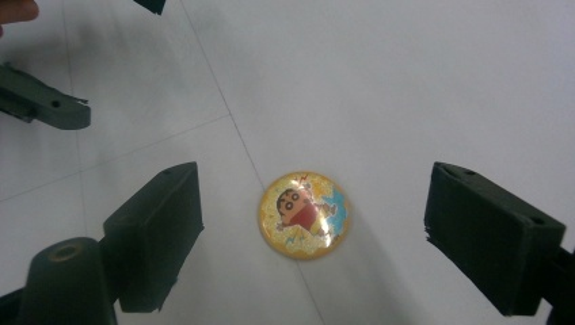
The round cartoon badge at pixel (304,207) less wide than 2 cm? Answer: no
